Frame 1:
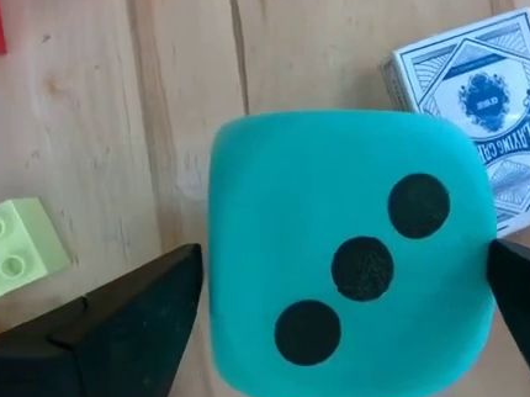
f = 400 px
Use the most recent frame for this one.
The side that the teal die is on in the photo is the right.
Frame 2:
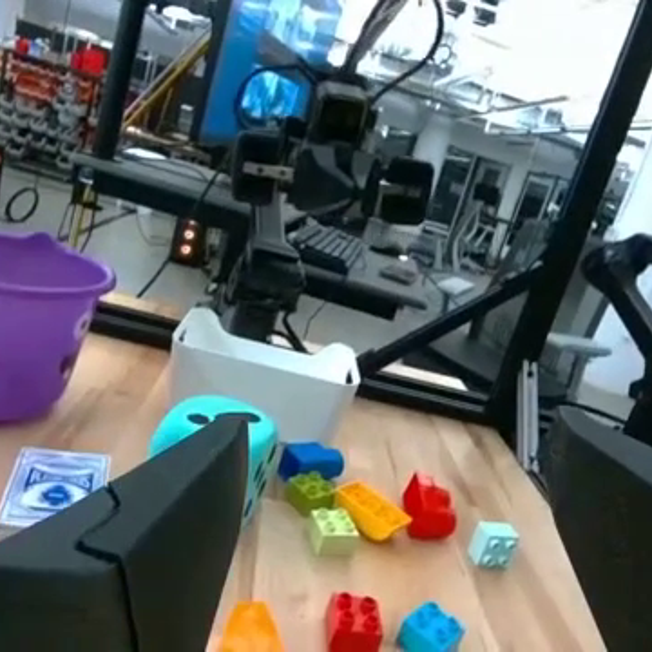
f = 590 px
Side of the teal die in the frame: right.
